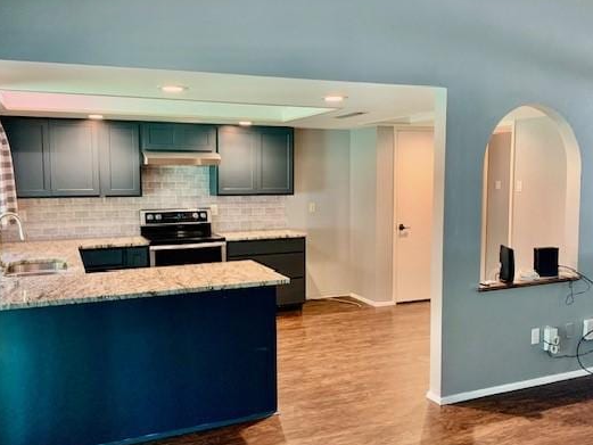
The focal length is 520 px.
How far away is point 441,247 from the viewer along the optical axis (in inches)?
137

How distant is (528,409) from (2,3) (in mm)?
3847

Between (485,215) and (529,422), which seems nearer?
(529,422)

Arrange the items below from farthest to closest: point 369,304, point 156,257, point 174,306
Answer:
point 369,304 > point 156,257 > point 174,306

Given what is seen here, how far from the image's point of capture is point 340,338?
4911 millimetres

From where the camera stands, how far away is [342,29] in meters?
3.05

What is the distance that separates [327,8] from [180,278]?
1.82 metres

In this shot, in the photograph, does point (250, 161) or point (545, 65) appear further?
point (250, 161)

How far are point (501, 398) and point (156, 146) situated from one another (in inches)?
155

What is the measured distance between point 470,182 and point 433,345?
115 cm

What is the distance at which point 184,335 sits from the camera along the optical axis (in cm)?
315

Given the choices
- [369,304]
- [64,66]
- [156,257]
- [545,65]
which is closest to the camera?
[64,66]

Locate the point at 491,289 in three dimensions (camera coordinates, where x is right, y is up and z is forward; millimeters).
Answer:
(1371, -473, 3616)

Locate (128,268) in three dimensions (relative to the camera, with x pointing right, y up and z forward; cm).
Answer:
(-165, -45, 508)

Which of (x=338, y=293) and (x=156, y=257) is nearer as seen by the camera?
(x=156, y=257)

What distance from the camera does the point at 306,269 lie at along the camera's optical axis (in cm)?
632

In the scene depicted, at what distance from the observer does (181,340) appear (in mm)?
3143

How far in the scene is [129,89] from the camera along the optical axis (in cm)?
335

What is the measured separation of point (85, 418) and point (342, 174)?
168 inches

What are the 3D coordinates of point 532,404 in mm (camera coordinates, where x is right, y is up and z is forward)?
(1615, -1248, 3511)

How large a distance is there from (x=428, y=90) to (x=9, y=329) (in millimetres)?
2893

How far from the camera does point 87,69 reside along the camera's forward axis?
2692 mm

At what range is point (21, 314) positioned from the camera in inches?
110
